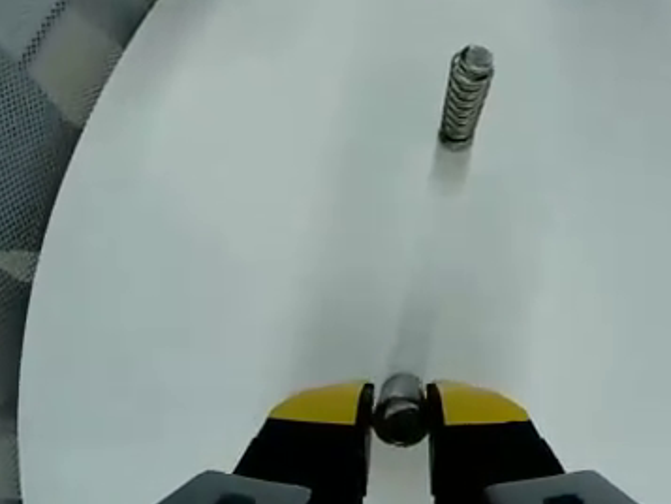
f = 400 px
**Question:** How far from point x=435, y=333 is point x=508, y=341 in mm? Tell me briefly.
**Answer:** Just about 31mm.

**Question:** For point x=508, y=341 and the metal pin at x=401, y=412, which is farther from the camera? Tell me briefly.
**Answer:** Probably point x=508, y=341.

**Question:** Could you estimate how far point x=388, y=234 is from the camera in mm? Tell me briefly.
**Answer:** I'd estimate 167mm.

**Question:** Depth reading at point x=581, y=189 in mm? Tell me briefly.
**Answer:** Maybe 158mm.

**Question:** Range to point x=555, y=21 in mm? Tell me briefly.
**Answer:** Close to 180mm.

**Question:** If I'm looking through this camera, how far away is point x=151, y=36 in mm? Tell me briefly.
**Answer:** Roughly 219mm from the viewpoint.

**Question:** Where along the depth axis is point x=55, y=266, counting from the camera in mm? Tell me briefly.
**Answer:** 190mm, roughly.

